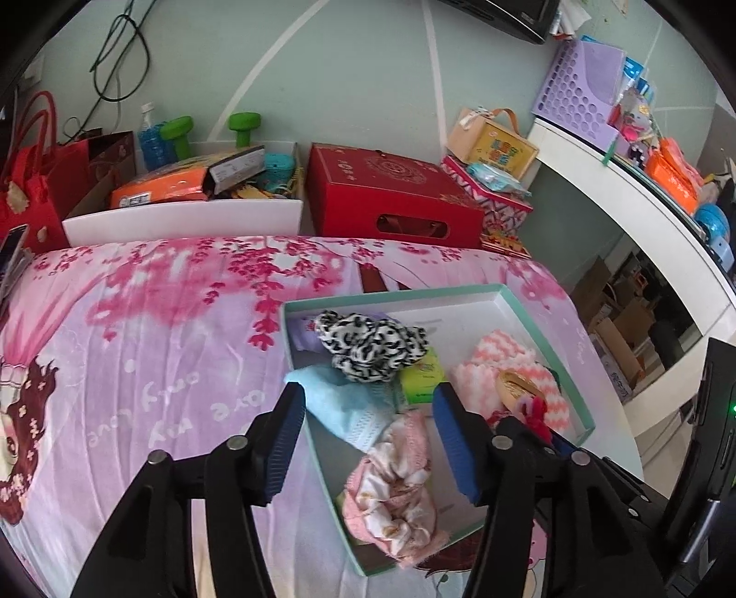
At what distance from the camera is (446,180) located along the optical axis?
0.59 metres

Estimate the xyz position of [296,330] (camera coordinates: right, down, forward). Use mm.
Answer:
(-62, 12, 244)

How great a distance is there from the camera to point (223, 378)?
21.8 centimetres

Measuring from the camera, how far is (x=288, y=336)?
23.8 cm

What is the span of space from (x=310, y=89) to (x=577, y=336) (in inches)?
28.57

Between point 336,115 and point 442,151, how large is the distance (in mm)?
303

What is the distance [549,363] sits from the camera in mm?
302

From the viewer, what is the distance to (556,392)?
233 millimetres

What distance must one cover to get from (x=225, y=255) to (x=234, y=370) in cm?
15.9

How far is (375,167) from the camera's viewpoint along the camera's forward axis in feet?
1.69

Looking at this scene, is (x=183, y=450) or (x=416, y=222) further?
(x=416, y=222)

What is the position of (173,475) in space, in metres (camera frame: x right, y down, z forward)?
(-0.054, 0.044, 0.056)

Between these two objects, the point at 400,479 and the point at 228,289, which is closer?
the point at 400,479

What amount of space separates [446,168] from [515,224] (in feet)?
0.77

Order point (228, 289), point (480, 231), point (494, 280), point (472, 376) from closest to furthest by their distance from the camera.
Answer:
point (472, 376), point (228, 289), point (494, 280), point (480, 231)

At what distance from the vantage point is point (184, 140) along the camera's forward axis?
16.34 inches

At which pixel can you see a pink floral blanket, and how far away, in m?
(161, 330), 0.225 m

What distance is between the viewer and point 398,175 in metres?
0.51
